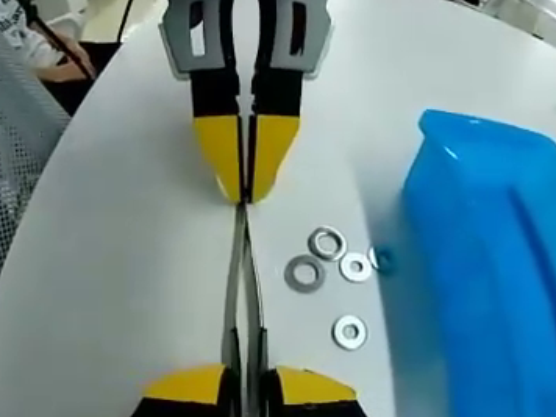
Q: Is the tweezers near (233, 288) nearer than 11 inches to the camera or not? Write 1 for yes and 0 for no.
A: 1
Q: Is the container near (525, 283) nearer than 4 inches to the camera or not? Write 1 for yes and 0 for no.
A: 0
Q: Is point (364, 172) nearer than 3 inches to the camera or not? Write 1 for yes and 0 for no.
A: 0
Q: Is point (117, 3) nearer than 300 inches to the camera or not? Write 1 for yes and 0 for no.
A: 1
